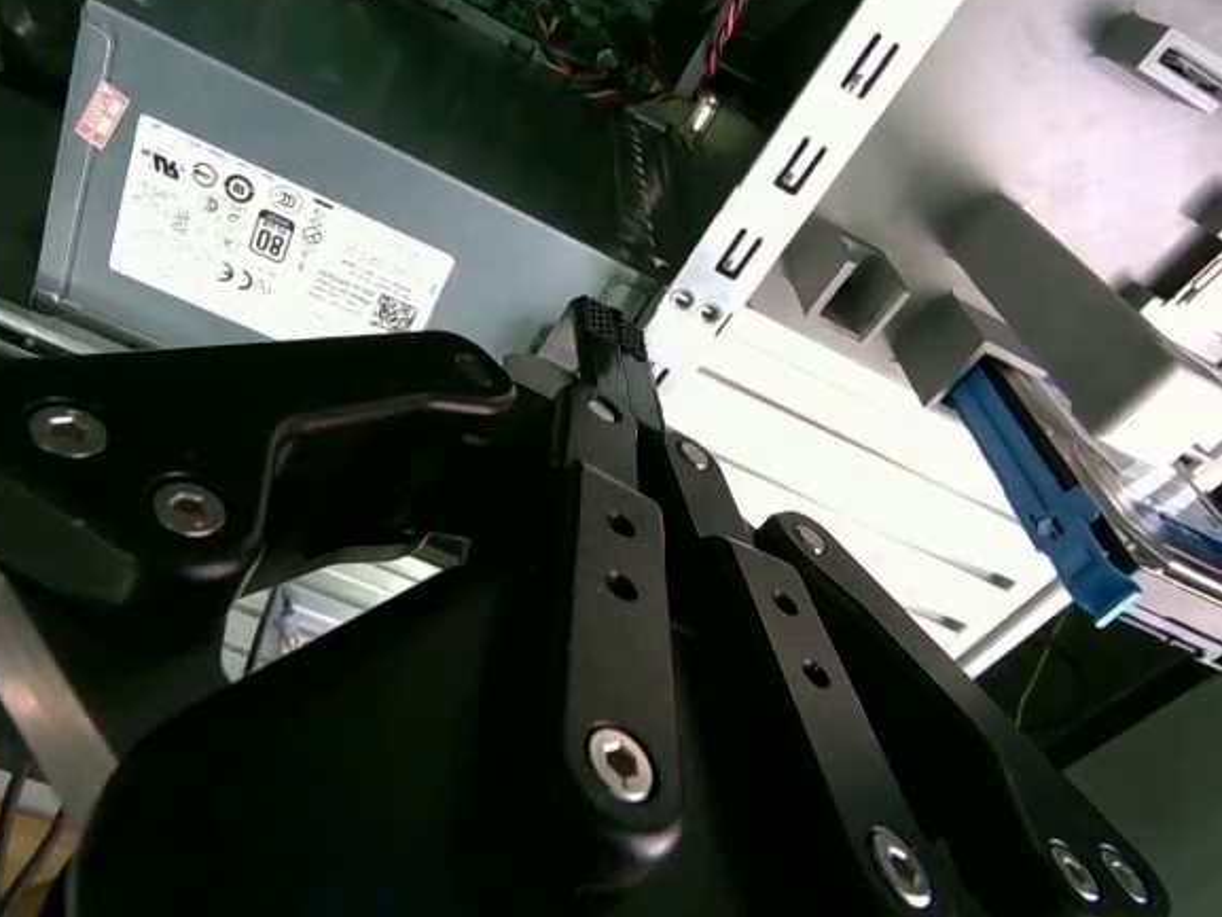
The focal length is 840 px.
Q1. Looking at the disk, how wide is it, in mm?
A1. 21 millimetres.

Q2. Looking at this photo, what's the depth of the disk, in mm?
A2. 284 millimetres.

